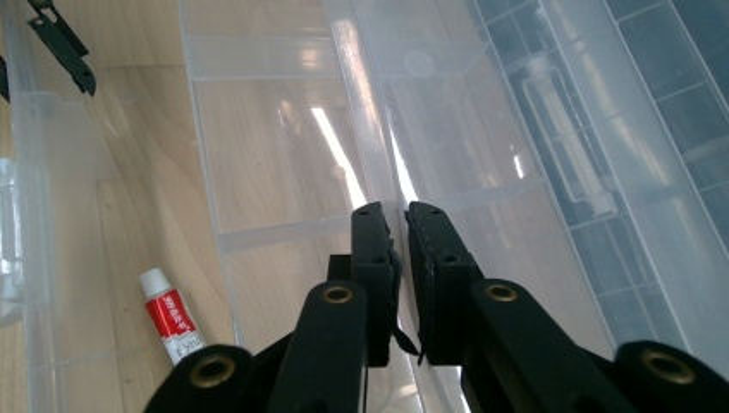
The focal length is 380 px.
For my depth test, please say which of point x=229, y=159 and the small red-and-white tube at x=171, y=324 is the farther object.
Point x=229, y=159.
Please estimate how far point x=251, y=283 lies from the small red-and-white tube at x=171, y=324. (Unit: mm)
Approx. 59 millimeters.
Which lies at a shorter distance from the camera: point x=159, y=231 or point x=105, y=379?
Point x=105, y=379.
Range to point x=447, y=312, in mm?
Approx. 80 millimeters.
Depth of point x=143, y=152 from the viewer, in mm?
Approx. 277 millimeters.
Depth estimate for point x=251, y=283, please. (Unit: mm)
Approx. 273 millimeters.
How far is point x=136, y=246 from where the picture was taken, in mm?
Approx. 256 millimeters.
